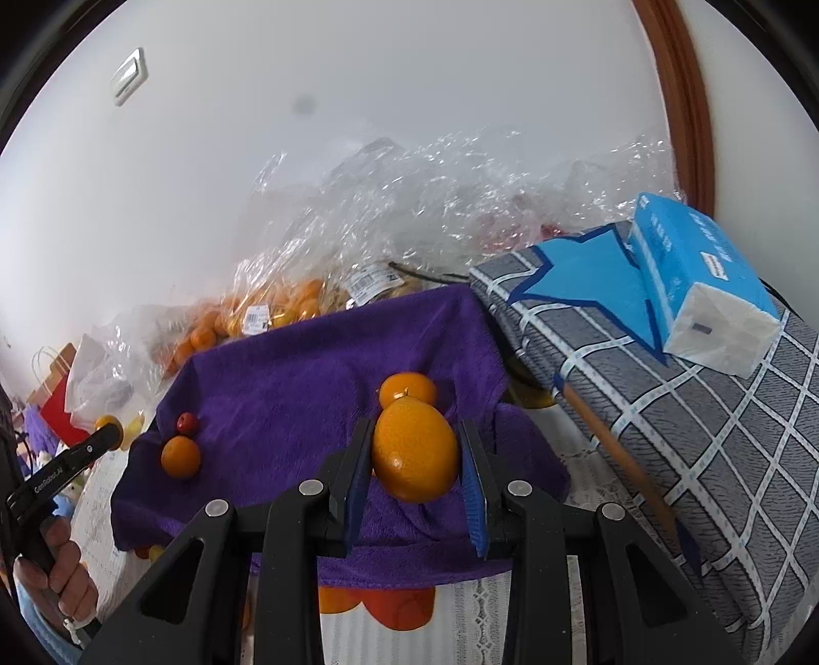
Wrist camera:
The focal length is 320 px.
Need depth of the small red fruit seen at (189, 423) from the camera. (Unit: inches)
9.6 in
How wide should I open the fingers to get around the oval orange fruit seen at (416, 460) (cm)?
3.0 cm
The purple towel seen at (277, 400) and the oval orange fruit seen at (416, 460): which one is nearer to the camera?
the oval orange fruit
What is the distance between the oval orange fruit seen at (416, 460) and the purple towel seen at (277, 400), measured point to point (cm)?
20.3 cm
